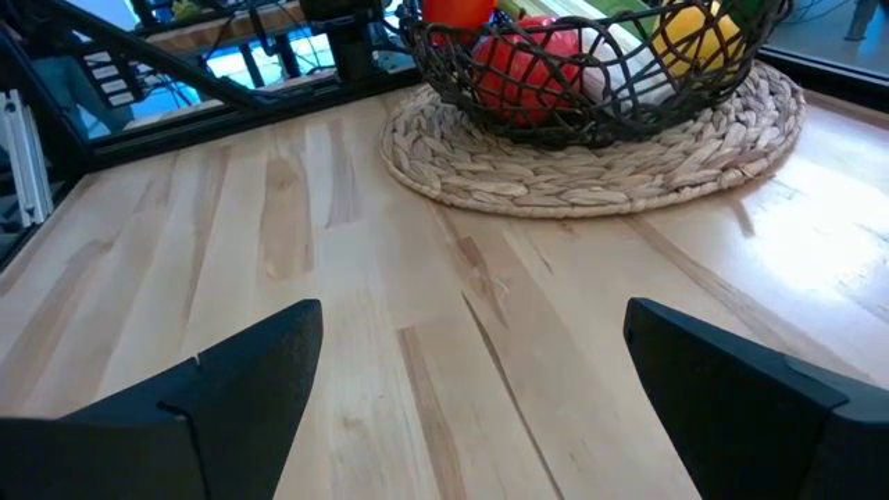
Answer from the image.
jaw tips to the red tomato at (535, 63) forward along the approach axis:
0.237 m.
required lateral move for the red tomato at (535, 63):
Right.
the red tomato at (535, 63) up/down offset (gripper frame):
0.068 m up.
